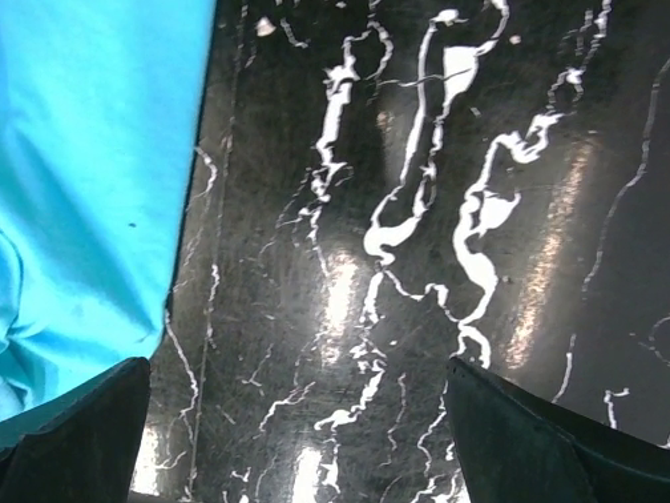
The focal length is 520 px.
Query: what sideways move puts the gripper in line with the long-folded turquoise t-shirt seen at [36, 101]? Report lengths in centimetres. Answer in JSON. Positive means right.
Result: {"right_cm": -10.9}
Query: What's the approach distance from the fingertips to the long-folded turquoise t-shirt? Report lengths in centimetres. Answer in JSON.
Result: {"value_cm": 12.4}
